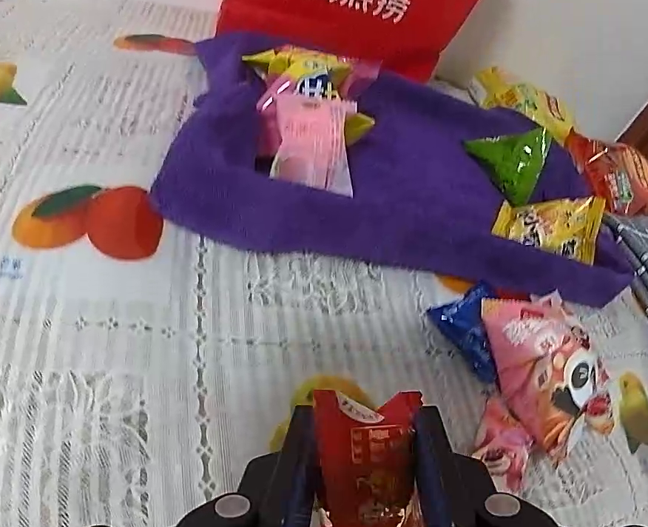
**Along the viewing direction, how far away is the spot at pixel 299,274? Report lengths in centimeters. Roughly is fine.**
24

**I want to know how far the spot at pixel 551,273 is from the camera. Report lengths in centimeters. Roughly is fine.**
29

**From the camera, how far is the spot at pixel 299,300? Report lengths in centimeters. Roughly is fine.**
23

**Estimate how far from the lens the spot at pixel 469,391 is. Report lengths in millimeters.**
225

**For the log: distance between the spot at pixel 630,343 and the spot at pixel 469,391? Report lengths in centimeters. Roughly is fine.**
20

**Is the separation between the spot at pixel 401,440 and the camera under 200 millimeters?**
Yes.

